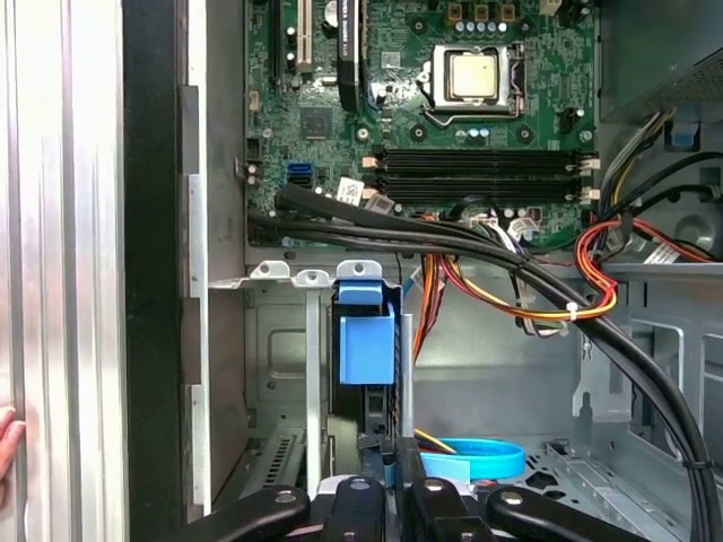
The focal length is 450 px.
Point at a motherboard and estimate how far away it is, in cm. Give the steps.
Location: (404, 107)
Edges: (246, 123), (594, 123)
Size in pixels = 594 - 246 = 348 px
Real size ≈ 24.6 cm
Distance = focal length * real size / size in pixels = 450 * 24.6 / 348 = 31.8 cm
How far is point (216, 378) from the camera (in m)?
0.252
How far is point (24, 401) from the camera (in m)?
0.329
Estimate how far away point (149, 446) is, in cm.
15.5
